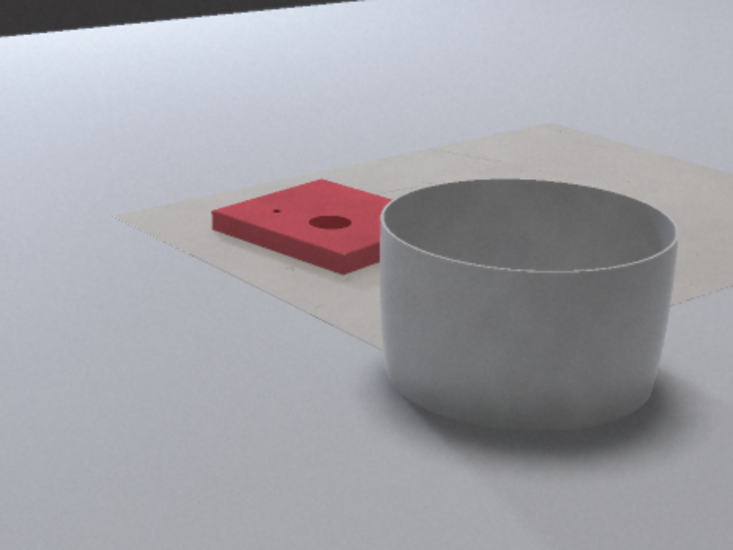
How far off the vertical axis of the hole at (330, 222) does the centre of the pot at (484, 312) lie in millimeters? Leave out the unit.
174
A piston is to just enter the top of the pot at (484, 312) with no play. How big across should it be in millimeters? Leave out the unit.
112
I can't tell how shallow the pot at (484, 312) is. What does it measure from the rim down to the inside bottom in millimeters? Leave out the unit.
60
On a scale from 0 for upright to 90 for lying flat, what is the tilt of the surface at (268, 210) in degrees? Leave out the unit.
89
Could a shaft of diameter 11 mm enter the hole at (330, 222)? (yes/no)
yes
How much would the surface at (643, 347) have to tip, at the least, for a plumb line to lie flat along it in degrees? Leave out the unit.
4
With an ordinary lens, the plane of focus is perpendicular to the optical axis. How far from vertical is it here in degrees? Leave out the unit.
21
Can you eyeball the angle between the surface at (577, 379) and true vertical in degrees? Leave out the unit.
5
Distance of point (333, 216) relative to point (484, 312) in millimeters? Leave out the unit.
230
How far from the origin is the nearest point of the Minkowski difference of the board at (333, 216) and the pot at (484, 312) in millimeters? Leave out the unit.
74
